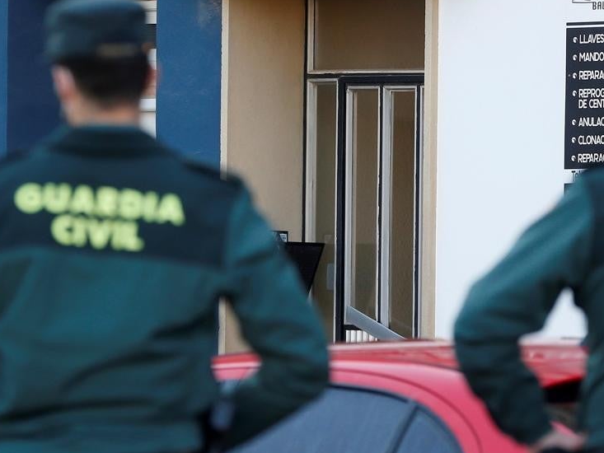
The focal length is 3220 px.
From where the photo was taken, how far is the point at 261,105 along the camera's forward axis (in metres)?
20.1

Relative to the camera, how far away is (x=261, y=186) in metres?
20.1

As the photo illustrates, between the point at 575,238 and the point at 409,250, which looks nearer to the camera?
the point at 575,238

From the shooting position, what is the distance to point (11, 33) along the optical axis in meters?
20.5

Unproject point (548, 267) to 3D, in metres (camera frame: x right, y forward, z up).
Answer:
(0.49, 6.39, -0.08)

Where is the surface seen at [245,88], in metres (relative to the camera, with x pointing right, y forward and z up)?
(-0.35, 19.78, 0.85)

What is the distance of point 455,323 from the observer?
670cm

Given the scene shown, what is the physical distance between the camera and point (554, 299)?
653 cm

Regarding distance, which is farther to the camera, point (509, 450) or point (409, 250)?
point (409, 250)

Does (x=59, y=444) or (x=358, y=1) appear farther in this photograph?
(x=358, y=1)

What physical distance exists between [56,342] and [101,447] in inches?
8.0

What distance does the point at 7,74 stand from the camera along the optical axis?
20402mm

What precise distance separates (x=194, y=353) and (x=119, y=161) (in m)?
0.38

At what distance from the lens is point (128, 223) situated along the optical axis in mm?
5835

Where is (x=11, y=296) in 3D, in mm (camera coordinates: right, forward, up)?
(-520, 5786, -125)

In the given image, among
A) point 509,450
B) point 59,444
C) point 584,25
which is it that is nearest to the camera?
point 59,444

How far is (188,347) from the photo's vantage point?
19.4ft

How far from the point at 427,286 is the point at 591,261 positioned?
1229cm

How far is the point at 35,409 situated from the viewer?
574 cm

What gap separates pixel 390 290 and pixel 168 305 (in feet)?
49.5

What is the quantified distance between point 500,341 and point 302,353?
591 mm

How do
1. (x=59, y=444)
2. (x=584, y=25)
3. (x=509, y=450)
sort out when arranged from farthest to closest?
1. (x=584, y=25)
2. (x=509, y=450)
3. (x=59, y=444)

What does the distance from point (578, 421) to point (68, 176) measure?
1.43 meters
